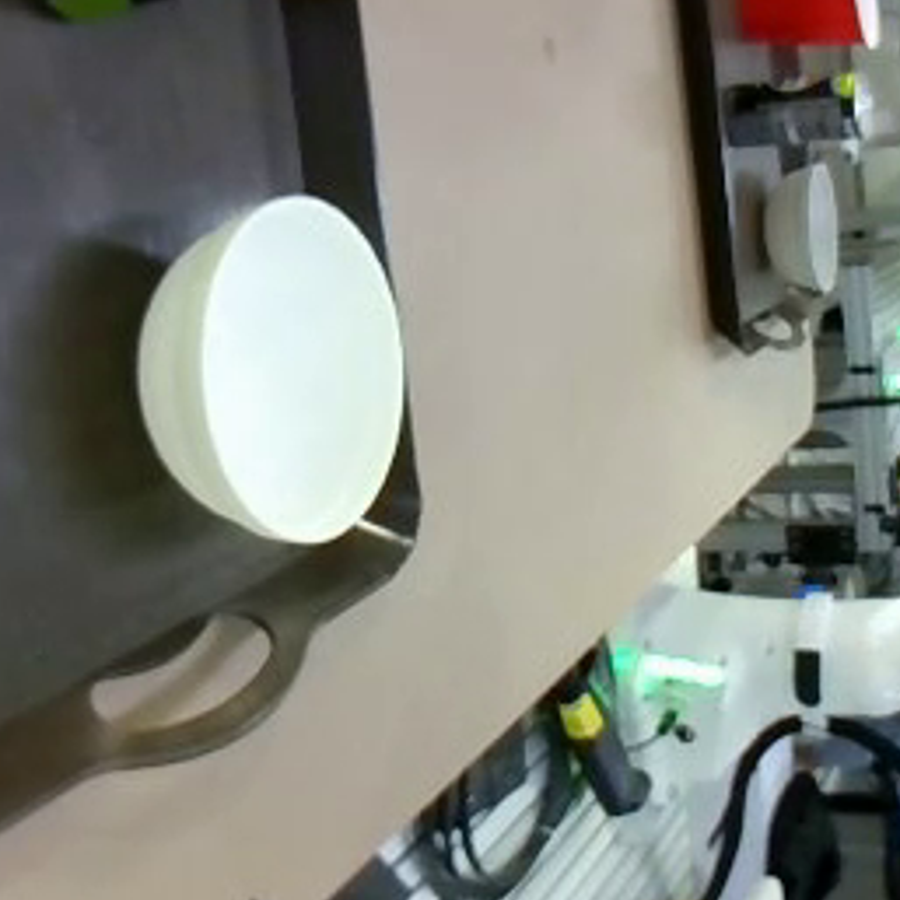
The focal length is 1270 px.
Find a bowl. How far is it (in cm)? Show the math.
Pixel: (274, 362)
Opposite edges: (271, 201), (271, 541)
Span in the image = 541 − 201 = 340 px
Real span ≈ 10.7 cm
Distance = focal length × real span / span in the image = 1270 × 10.7 / 340 = 40.0 cm
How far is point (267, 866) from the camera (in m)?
0.48
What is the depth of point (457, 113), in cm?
62.6
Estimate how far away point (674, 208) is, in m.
0.91
